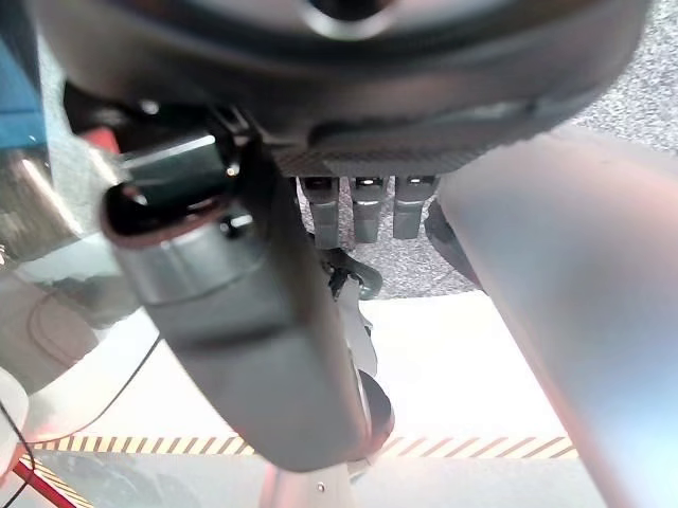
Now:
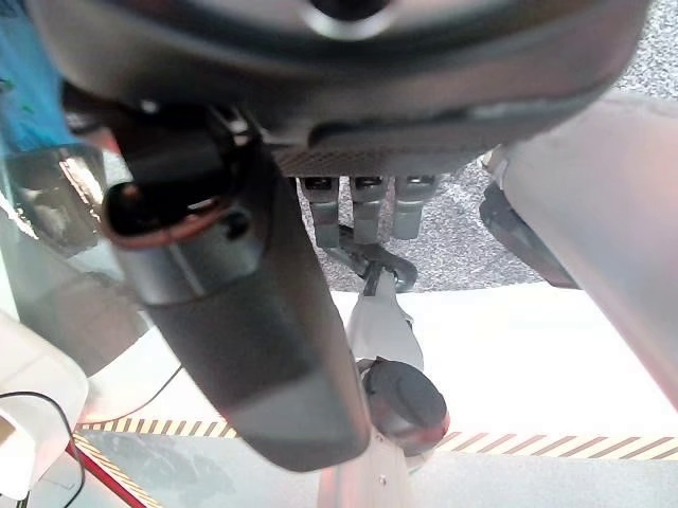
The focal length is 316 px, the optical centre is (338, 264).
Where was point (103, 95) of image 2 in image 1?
on the gripper
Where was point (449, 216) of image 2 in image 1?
hidden
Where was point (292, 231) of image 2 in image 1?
on the gripper
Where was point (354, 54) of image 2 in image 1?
on the gripper
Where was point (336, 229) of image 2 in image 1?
on the gripper
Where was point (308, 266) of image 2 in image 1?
on the gripper
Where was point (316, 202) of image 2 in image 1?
on the gripper
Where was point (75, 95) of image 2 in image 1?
on the gripper
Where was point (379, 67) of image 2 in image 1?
on the gripper
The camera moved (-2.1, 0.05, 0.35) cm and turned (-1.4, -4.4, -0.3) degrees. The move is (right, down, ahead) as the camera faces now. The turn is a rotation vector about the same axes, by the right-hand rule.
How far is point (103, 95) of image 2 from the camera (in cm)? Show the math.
Match in image 1: it moves with the camera, so can't triangulate
Estimated depth ~ 5.2 cm
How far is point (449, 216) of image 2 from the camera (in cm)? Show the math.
Match in image 1: hidden, so can't triangulate
Estimated depth ~ 60.6 cm
